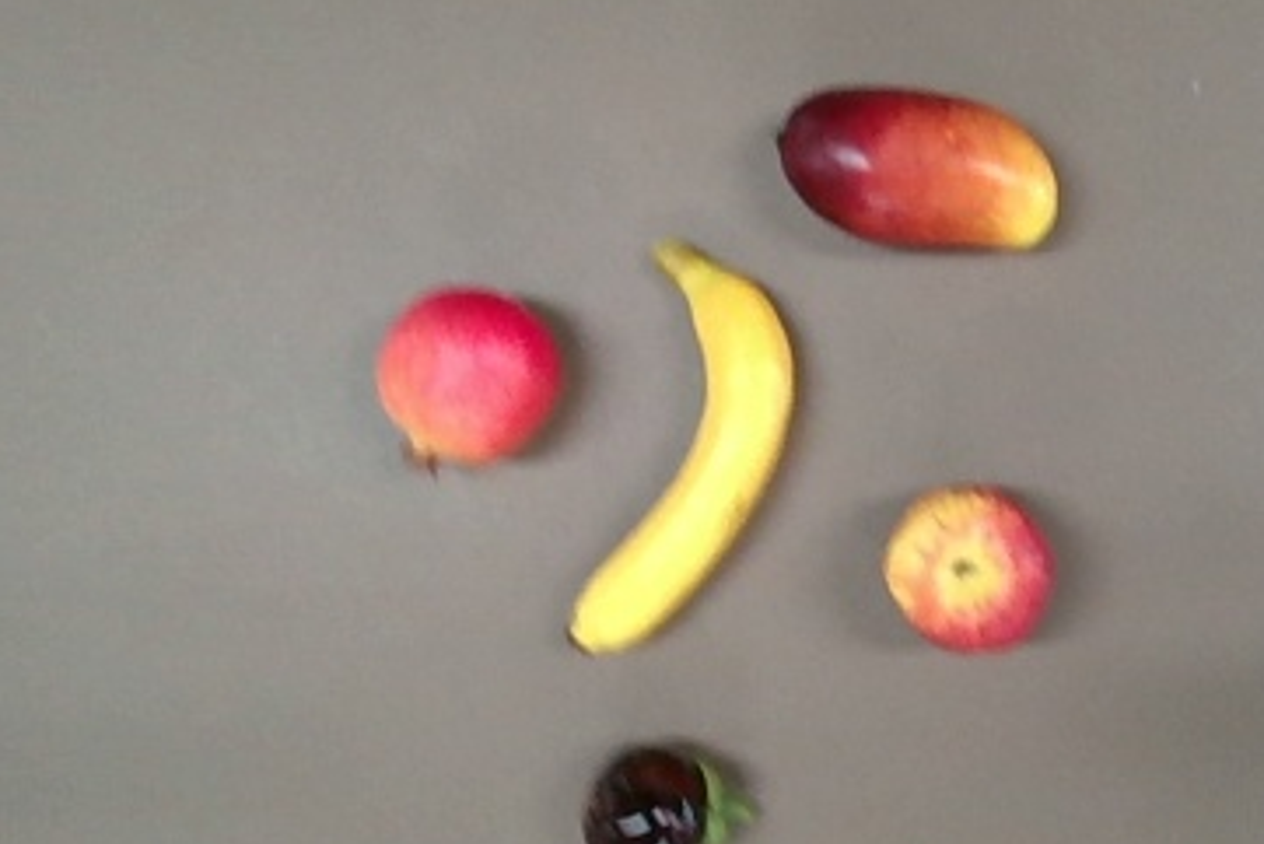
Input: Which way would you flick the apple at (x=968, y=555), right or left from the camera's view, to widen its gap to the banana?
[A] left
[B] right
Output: B
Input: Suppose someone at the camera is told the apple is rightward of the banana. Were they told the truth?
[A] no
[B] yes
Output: B
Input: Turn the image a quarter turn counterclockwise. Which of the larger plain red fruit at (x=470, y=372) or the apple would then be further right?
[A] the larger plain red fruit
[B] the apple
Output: B
